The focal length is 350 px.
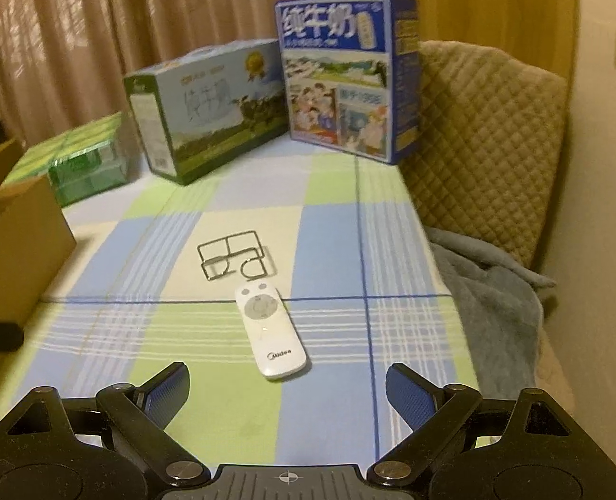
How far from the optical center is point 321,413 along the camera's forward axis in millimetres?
258

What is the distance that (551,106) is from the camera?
0.566 meters

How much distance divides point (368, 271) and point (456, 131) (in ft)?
1.365

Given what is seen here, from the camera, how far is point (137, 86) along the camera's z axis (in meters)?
0.491

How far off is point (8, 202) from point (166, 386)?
53.5cm

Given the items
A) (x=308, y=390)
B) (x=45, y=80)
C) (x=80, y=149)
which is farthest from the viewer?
(x=45, y=80)

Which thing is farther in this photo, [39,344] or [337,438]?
[39,344]

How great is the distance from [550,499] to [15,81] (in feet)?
7.154

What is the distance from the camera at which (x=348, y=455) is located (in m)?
0.228

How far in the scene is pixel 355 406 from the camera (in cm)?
26.0

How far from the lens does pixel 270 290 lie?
0.352 metres

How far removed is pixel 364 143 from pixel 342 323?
358 mm

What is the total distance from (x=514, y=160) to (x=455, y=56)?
24.6 cm

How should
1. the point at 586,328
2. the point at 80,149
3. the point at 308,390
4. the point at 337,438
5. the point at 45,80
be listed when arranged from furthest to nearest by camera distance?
the point at 45,80, the point at 586,328, the point at 80,149, the point at 308,390, the point at 337,438

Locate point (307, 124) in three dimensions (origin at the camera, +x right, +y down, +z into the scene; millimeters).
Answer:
(0, -234, 635)

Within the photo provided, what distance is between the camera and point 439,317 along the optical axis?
0.324m

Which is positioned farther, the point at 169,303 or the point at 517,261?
the point at 517,261

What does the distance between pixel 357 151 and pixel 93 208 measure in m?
0.479

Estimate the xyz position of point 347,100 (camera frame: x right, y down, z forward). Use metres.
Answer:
(0.067, -0.247, 0.550)

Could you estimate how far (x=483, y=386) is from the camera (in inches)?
21.10

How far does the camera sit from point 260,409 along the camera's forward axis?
264 millimetres

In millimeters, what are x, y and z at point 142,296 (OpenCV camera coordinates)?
(-190, 51, 376)
